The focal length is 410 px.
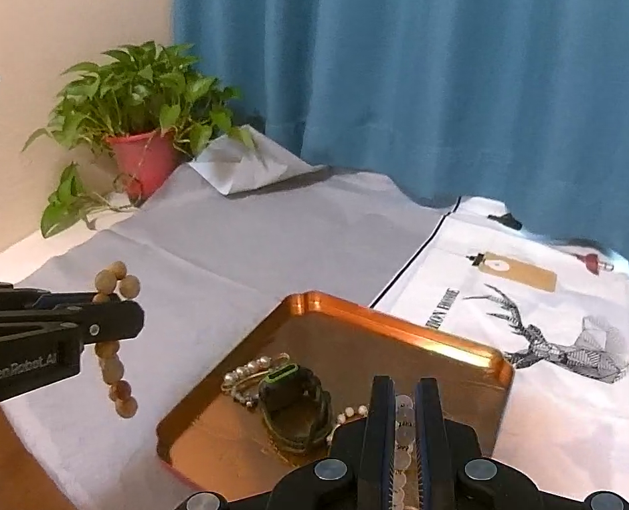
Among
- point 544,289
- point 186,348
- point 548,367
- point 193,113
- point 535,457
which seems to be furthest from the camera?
point 193,113

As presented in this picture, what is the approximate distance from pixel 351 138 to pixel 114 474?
66.7 cm

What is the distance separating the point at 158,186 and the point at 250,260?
31.4cm

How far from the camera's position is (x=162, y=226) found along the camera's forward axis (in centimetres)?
67.3

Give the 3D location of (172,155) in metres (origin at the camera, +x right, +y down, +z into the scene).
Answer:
(-0.271, -0.185, 0.728)

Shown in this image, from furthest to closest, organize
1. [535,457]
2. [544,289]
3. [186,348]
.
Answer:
[544,289], [186,348], [535,457]

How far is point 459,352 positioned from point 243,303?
0.25 meters

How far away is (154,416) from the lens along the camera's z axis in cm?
33.8

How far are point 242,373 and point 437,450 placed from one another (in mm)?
318

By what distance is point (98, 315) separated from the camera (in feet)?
0.57

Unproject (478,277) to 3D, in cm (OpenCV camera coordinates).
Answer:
(21.5, 2.8, 51.3)

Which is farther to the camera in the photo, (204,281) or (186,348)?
(204,281)

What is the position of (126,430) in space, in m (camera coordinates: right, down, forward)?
(-0.179, 0.152, 0.323)

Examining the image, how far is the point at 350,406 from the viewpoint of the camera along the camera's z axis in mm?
345

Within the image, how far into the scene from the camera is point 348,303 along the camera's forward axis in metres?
0.45

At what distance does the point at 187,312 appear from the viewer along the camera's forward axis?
0.47m

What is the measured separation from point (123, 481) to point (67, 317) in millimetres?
205

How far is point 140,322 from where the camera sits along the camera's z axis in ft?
0.66

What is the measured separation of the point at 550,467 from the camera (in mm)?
262

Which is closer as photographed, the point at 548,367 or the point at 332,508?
the point at 332,508

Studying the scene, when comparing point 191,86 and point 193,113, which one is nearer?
point 191,86

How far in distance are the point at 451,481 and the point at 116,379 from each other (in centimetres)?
19.0

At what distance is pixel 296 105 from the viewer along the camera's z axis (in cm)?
77.2
